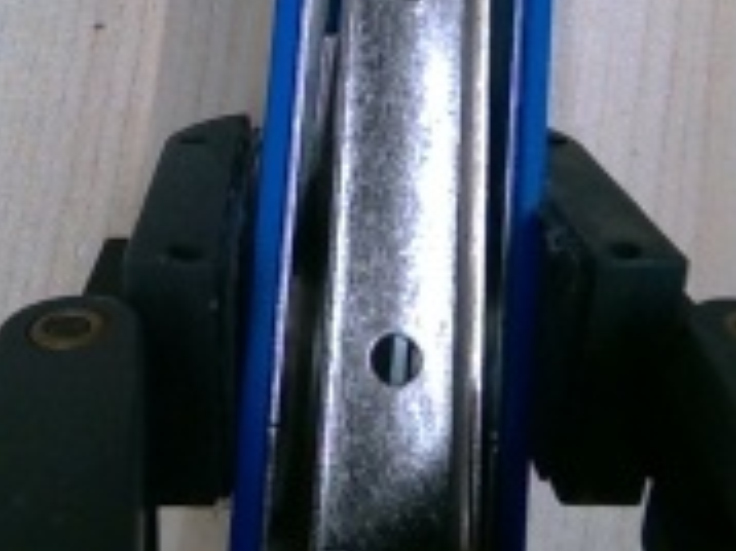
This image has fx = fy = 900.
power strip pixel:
power strip not found
